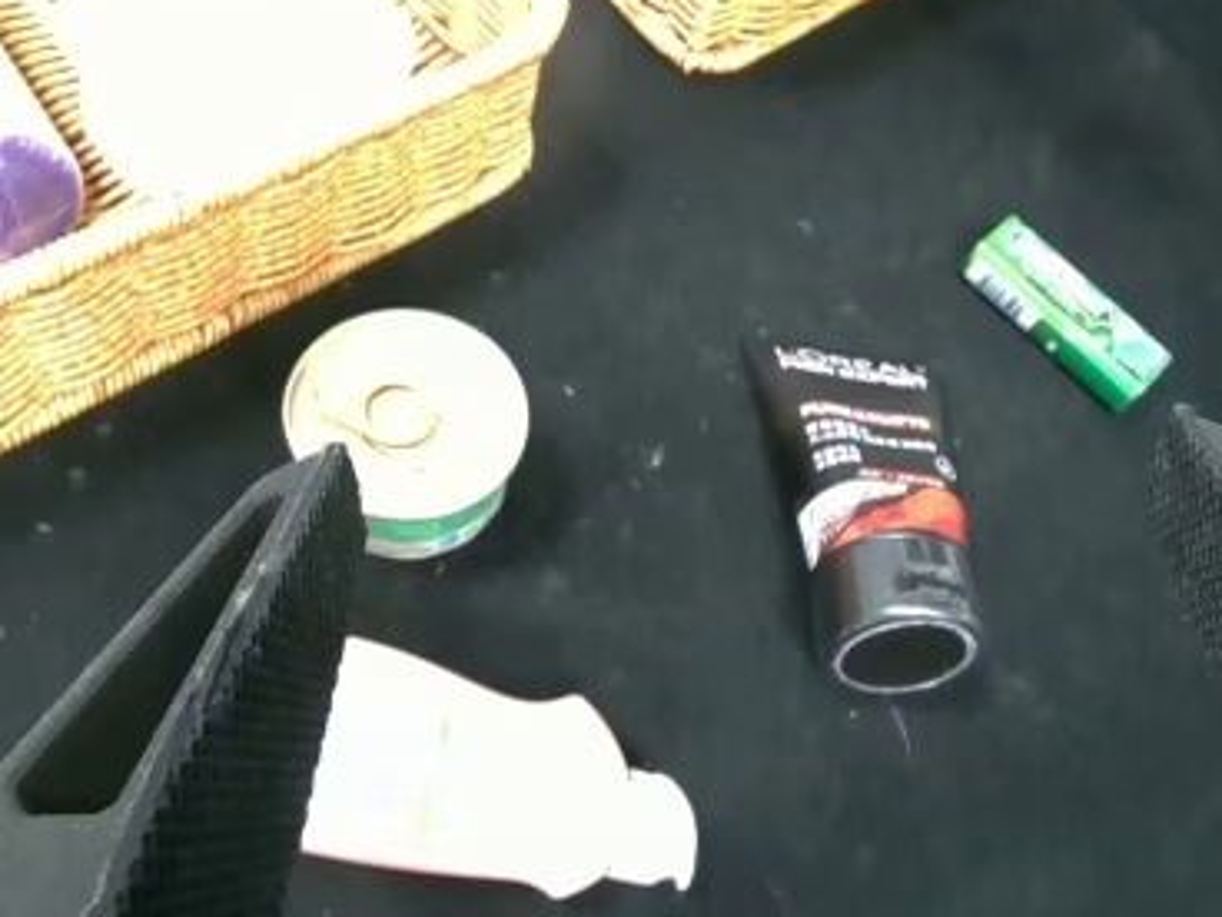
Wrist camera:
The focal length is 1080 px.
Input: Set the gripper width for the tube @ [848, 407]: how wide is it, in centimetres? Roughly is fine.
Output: It measures about 5 cm.
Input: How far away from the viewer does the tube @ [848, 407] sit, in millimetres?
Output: Looks like 347 mm.
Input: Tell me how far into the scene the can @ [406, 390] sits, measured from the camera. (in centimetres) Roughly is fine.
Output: I'd estimate 30 cm.
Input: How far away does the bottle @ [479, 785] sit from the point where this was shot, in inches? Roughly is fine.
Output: Approximately 10 in.
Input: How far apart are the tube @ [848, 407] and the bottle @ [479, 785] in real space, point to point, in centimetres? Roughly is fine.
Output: Around 17 cm.
